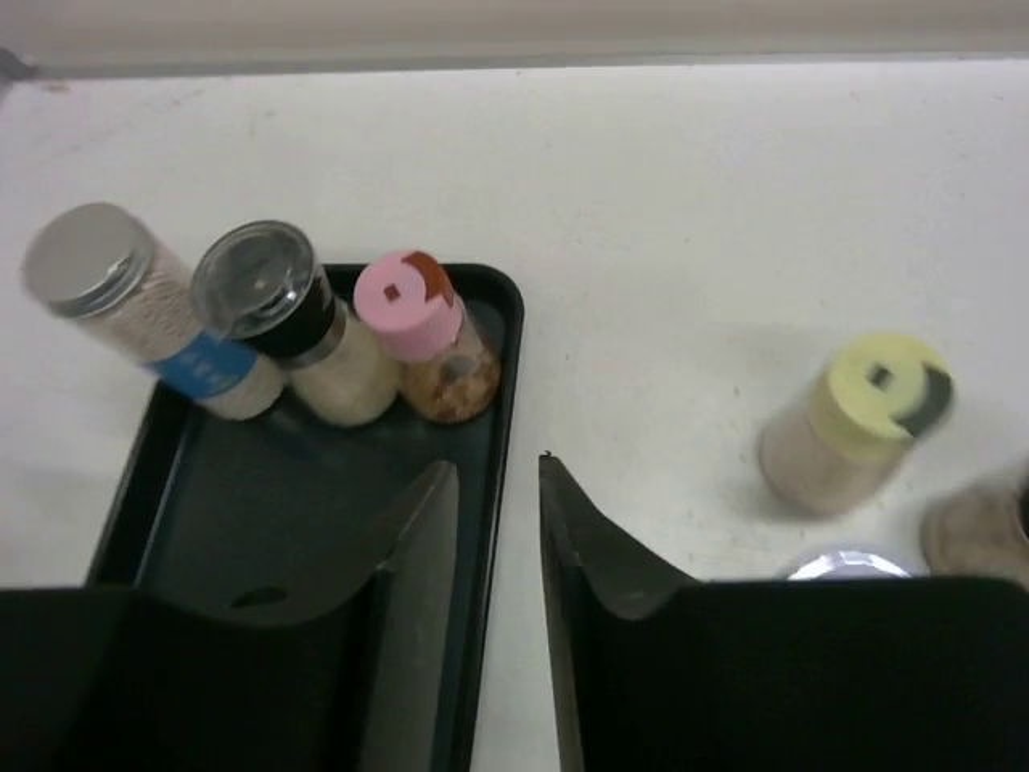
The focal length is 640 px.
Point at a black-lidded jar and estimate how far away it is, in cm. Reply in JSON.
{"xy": [262, 293], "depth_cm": 28.6}
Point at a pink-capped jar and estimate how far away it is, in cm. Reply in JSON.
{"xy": [405, 298], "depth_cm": 30.4}
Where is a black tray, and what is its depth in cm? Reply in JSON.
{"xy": [222, 507], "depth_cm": 39.4}
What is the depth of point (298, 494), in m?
0.39
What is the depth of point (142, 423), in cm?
40.1
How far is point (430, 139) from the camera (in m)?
0.49
